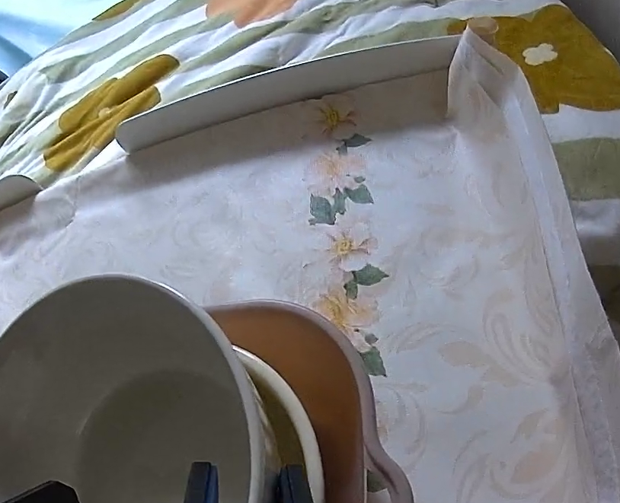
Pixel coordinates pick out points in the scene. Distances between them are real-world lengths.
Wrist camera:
**Question:** Work out how far the spot at x=525, y=371 is from the spot at x=61, y=159. Tell me briefly.
**Answer:** roughly 79.3 cm

**Question:** does the spot at x=274, y=96 sit closer to the lens than the spot at x=450, y=340 does
Write 1 for yes and 0 for no.
**Answer:** 0

**Question:** What's the distance to the spot at x=525, y=371 from the camera position? Tell me briefly.
**Answer:** It's about 17.8 cm away.

**Question:** Let me know the depth of the spot at x=6, y=40. Tell me briefly.
**Answer:** It's 127.7 cm away.

**Question:** How far from the camera would you say the spot at x=61, y=159 is? Tell me briefly.
**Answer:** Maybe 73.6 cm.

**Question:** What's the depth of the spot at x=525, y=365 in this frame? Tell me briefly.
**Answer:** 18.0 cm from the camera.

